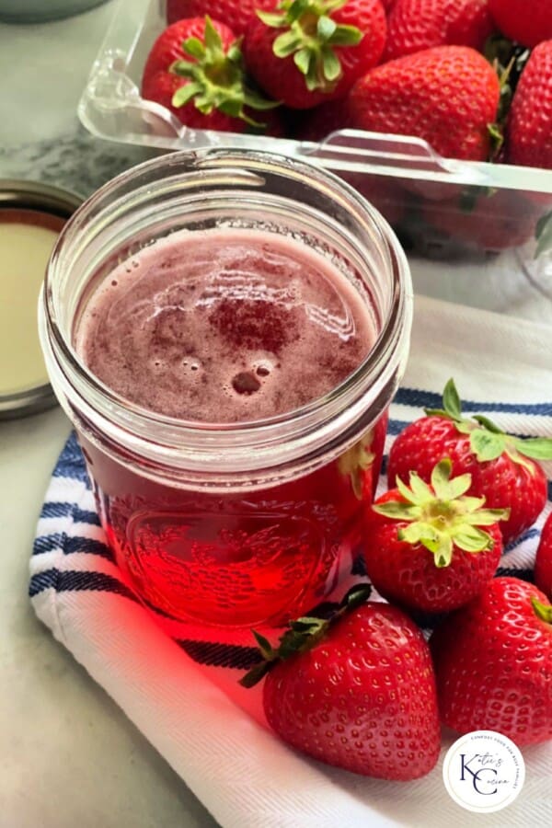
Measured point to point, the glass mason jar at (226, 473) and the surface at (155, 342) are 1.6 in apart.
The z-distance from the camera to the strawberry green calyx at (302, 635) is 13.9 in.
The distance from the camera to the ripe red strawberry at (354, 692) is 13.7 in.
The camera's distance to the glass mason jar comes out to 13.3 in.
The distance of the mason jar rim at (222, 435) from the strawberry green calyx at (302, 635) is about 2.1 in.
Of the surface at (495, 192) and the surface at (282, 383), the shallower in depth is the surface at (282, 383).
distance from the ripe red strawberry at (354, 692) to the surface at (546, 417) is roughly 3.9 in
